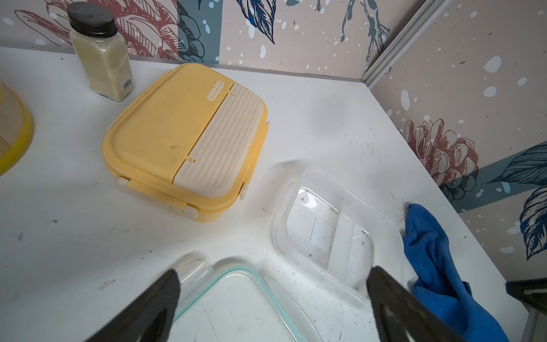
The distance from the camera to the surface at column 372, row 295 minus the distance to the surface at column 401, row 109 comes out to -58.1 cm.
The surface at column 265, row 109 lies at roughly 29.5 cm from the camera.
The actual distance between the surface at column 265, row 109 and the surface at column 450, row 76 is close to 60.5 cm.
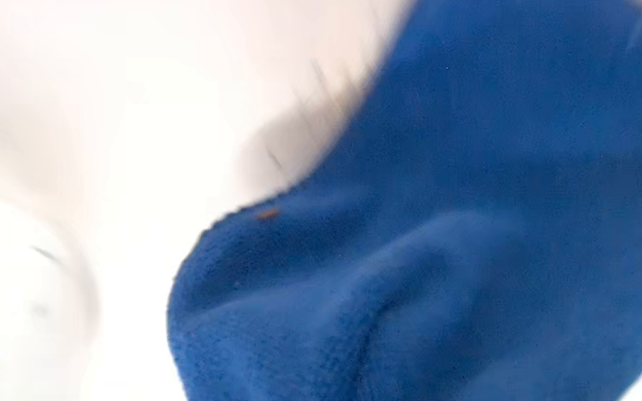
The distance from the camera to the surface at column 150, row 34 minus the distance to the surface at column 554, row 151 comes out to 4.4 cm.
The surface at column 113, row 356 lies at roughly 18.3 cm from the camera.
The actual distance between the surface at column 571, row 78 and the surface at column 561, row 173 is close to 2.4 cm.
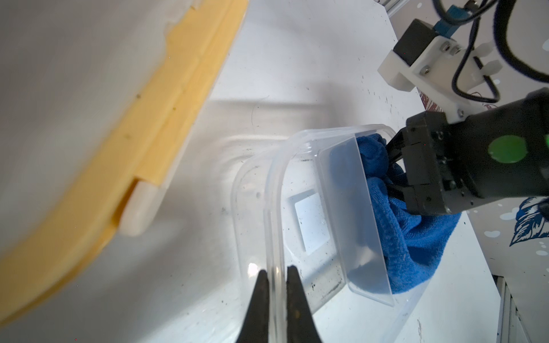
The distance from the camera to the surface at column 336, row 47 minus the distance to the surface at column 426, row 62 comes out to 14.0 cm.
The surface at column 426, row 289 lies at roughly 27.5 cm from the camera.
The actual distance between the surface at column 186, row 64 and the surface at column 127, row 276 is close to 10.9 cm.
